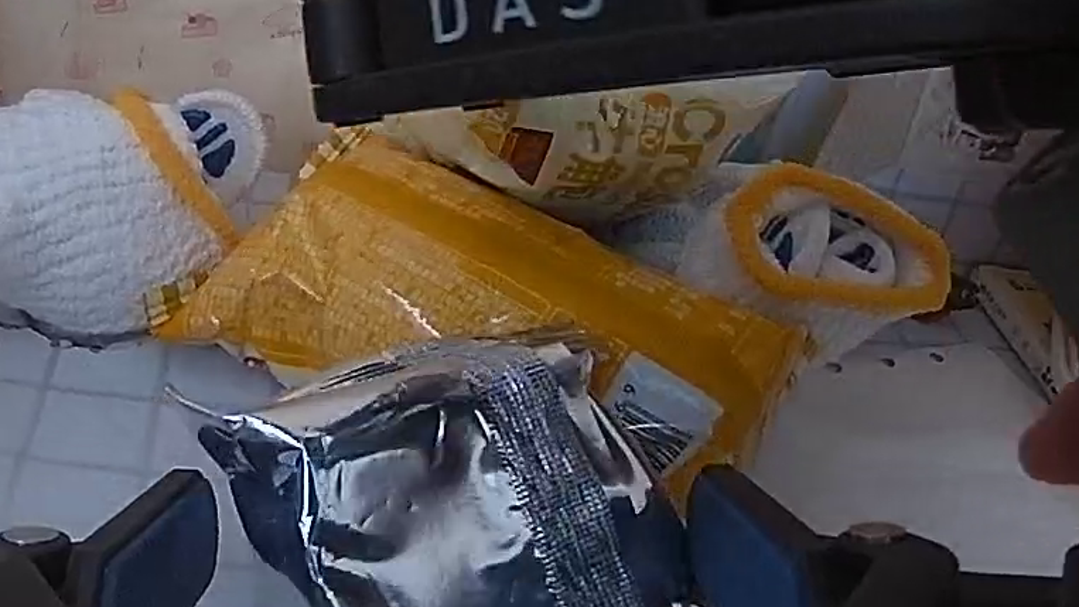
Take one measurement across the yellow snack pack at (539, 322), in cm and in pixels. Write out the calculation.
Physical span ≈ 10.8 cm
Edge pixels: (250, 230), (776, 398)
Span in pixels = √((776 - 250)² + (398 - 230)²) = 552 px
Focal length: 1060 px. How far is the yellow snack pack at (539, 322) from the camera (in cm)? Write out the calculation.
Distance = focal length × physical span / span in pixels = 1060 × 10.8 / 552 = 20.7 cm
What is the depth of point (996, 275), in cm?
30.5
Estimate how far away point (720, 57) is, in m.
0.091
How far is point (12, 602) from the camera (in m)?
0.084
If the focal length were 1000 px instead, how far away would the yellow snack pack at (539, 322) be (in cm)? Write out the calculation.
Distance = focal length × physical span / span in pixels = 1000 × 10.8 / 552 = 19.6 cm
